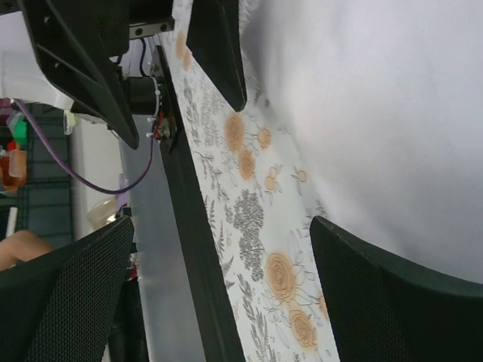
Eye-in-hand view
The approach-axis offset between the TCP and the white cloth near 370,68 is 6.8 centimetres.
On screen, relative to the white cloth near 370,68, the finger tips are lower.
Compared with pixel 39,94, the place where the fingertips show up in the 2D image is lower.
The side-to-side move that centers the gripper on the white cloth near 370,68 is 7.6 centimetres right.
